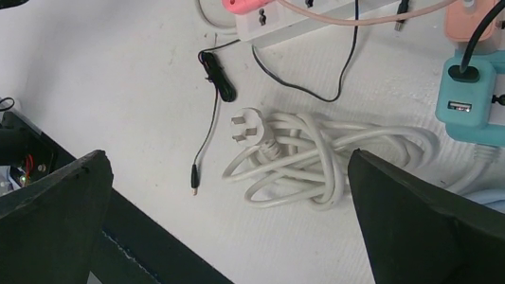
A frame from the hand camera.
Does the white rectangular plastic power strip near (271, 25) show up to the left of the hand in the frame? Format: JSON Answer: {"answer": false}
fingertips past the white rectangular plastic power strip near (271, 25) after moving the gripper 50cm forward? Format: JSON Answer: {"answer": true}
